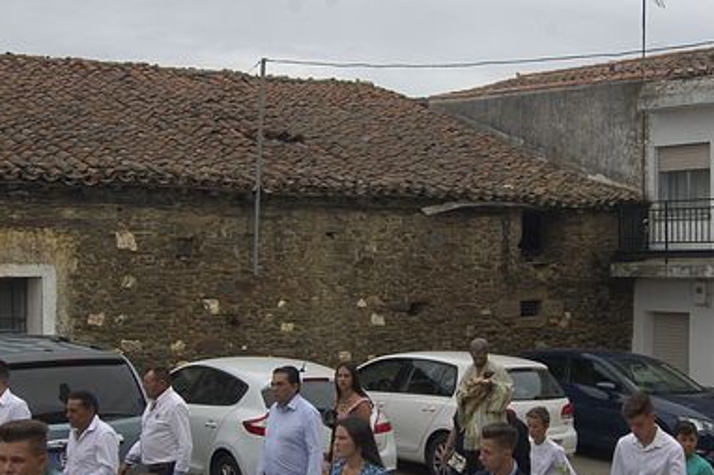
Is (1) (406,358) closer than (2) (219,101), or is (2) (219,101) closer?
(1) (406,358)

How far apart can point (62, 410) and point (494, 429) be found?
5.33m

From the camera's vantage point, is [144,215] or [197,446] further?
[144,215]

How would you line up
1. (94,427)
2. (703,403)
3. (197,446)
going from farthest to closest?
(703,403)
(197,446)
(94,427)

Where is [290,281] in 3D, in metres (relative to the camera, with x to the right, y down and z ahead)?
(-0.89, 0.60, 18.14)

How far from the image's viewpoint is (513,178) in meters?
21.0

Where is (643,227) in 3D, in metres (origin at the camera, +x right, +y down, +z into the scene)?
(4.72, -0.17, 21.60)

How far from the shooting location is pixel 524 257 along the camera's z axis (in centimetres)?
2056

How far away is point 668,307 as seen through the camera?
21.1 meters

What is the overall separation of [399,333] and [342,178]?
238 cm

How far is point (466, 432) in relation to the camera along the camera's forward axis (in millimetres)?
11026

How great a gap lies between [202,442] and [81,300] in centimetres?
391

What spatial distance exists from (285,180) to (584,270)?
18.8 feet

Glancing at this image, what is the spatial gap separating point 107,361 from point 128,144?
22.8 feet

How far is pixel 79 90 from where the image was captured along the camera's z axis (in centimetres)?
2004

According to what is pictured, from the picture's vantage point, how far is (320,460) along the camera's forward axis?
910 centimetres

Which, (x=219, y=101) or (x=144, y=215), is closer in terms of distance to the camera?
(x=144, y=215)

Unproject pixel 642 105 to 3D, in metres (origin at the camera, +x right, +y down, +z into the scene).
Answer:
(4.72, -2.18, 21.84)

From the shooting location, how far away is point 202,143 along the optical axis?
18.7 metres

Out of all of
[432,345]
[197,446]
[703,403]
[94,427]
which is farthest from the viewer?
[432,345]

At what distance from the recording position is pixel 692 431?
29.0ft

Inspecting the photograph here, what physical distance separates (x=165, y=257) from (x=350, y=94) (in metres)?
7.89

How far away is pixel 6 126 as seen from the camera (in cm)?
1749
